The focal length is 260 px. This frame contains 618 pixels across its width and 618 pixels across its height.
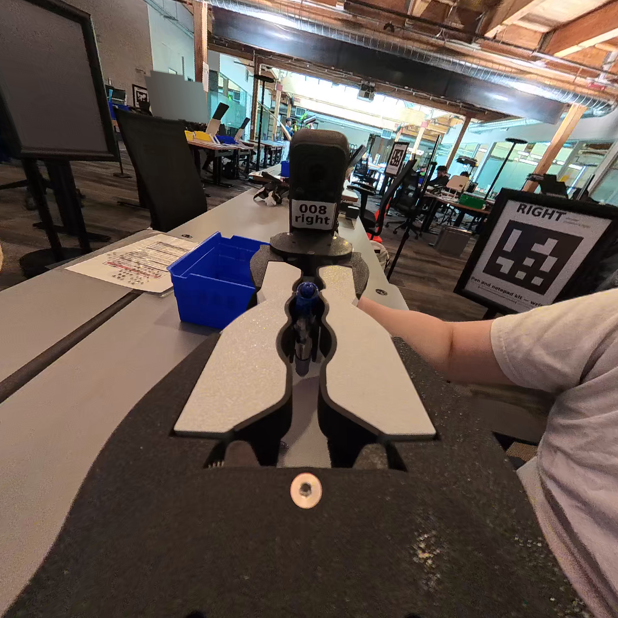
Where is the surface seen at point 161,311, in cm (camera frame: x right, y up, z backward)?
(-26.0, -0.4, -45.6)

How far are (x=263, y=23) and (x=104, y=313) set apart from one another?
6545 mm

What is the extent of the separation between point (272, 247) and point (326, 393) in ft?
0.54

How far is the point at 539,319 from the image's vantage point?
1.111 feet

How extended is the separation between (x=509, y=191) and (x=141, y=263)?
909 millimetres

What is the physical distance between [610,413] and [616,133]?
7876mm

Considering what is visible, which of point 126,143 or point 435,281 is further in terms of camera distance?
point 435,281

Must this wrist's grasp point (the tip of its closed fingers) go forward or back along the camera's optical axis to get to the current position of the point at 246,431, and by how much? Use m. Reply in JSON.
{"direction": "back", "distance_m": 0.080}

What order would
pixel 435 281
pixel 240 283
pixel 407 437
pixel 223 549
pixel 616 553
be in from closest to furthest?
pixel 223 549 → pixel 407 437 → pixel 616 553 → pixel 240 283 → pixel 435 281

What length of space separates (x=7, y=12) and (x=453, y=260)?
4302mm

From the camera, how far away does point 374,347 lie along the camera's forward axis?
0.298 ft

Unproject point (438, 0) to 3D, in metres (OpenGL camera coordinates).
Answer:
(2.018, 4.818, -4.049)

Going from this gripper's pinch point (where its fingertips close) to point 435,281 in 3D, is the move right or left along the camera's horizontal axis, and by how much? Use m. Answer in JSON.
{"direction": "right", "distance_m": 1.429}

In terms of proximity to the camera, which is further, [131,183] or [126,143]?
[131,183]

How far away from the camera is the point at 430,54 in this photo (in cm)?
438.5

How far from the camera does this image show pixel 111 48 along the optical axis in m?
4.92

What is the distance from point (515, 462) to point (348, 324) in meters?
0.64

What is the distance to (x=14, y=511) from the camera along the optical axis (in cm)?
21.0

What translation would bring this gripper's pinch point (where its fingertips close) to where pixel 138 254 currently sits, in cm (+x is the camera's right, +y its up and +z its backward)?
(-40.4, 12.1, -47.0)

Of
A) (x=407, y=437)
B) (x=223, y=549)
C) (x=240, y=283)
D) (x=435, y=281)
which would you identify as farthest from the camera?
(x=435, y=281)

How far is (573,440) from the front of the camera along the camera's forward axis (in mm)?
310

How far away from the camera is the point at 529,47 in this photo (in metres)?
4.13

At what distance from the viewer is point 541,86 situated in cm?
451.2

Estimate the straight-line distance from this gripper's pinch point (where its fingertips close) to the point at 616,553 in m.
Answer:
0.41

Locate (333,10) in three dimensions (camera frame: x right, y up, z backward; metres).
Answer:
(0.393, 4.768, -4.141)

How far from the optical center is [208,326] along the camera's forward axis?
45.0 centimetres

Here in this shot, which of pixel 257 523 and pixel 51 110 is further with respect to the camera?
pixel 51 110
